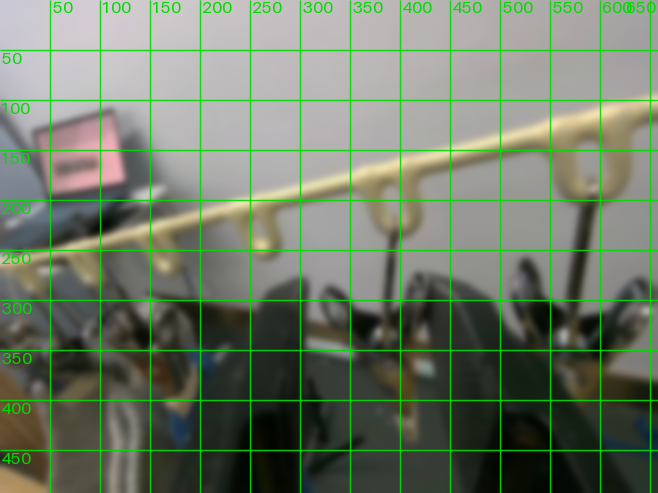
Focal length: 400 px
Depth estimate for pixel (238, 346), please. About 72 mm.
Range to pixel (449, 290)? About 88 mm.
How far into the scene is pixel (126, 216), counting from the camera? About 971 mm.
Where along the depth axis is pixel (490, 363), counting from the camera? About 65 mm.
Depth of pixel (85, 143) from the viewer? About 1122 mm.
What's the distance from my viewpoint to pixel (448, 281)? About 95 mm.
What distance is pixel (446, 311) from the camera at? About 86 mm.
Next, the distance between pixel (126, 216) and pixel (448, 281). About 1021 mm.
